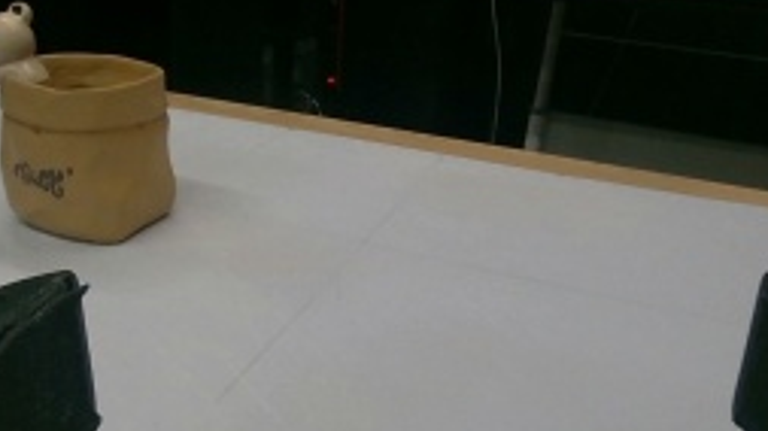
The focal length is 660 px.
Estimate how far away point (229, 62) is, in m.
1.599
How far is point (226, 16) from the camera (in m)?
1.545
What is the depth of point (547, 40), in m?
1.566
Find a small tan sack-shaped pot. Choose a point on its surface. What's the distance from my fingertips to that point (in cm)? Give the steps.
Where the fingertips would meet: pixel (409, 314), depth ≈ 11.2 cm
Small tan sack-shaped pot: pixel (86, 177), depth ≈ 30.6 cm
Ahead = object depth - fingertip depth = 30.6 - 11.2 = 19.4 cm
Right of the fingertips ≈ -13.5 cm
Down from the fingertips ≈ -5.2 cm
Distance = √(ahead² + right² + down²) = √(19.4² + (-13.5)² + (-5.2)²) = 24.2 cm
